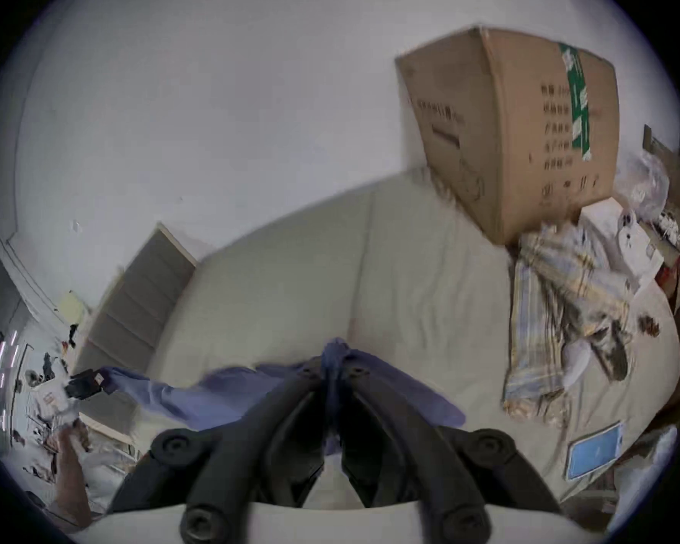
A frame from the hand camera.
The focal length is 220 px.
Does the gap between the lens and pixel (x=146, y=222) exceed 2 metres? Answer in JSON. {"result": false}
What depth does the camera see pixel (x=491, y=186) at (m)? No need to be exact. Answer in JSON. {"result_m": 0.40}
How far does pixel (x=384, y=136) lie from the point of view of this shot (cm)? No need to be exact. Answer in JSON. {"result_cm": 82}
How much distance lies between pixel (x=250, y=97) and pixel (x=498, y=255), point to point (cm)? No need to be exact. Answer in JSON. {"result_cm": 106}
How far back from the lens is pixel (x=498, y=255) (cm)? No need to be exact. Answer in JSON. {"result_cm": 45}
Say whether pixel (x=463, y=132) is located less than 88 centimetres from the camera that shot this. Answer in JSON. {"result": true}
